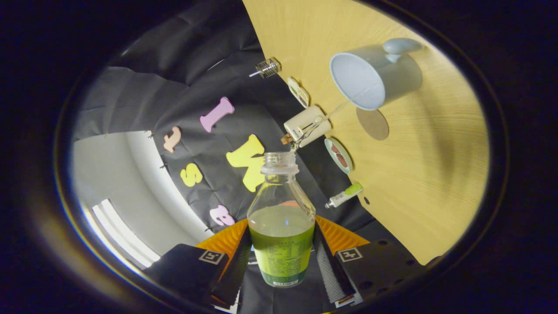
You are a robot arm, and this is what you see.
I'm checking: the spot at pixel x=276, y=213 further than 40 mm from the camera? yes
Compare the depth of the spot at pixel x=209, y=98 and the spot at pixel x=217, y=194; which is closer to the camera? spot at pixel x=209, y=98
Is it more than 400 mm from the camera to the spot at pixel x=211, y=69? yes
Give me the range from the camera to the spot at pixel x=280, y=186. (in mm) 105
